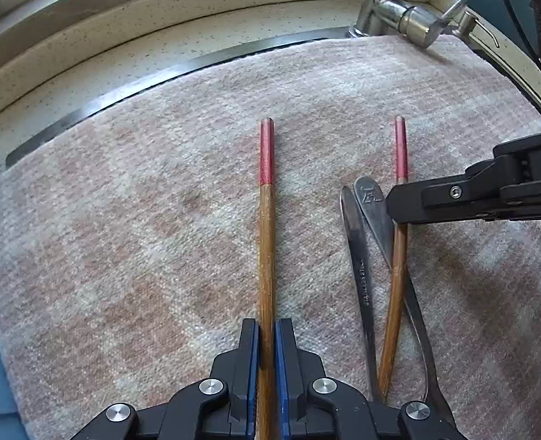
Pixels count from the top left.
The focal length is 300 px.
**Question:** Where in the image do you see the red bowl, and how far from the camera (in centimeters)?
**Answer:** I can't tell, because I don't see any red bowl.

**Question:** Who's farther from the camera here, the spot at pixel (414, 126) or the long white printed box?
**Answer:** I don't see a long white printed box.

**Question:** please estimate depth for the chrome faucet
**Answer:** 23.1cm

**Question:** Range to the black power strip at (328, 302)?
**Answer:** I can't tell, because I don't see any black power strip.

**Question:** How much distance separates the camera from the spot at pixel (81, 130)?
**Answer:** 16.3cm

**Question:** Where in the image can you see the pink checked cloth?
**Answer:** (125, 227)

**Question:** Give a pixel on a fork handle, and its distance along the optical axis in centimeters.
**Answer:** (374, 212), 15.2cm

